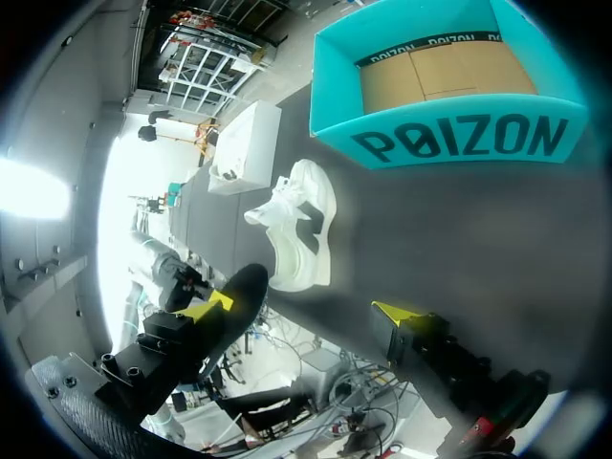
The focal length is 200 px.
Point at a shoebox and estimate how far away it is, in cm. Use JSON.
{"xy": [422, 81], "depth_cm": 25.1}
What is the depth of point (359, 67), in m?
0.35
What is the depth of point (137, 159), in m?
3.27
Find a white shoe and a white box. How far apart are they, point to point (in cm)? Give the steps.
White shoe: at (302, 268), depth ≈ 37.7 cm
White box: at (247, 177), depth ≈ 56.3 cm
Difference across the image ≈ 27.7 cm
Depth difference = 56.3 − 37.7 = 18.6 cm
Distance = √(difference across the image² + depth difference²) = √(27.7² + 18.6²) = 33.4 cm
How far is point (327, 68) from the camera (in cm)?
28.4
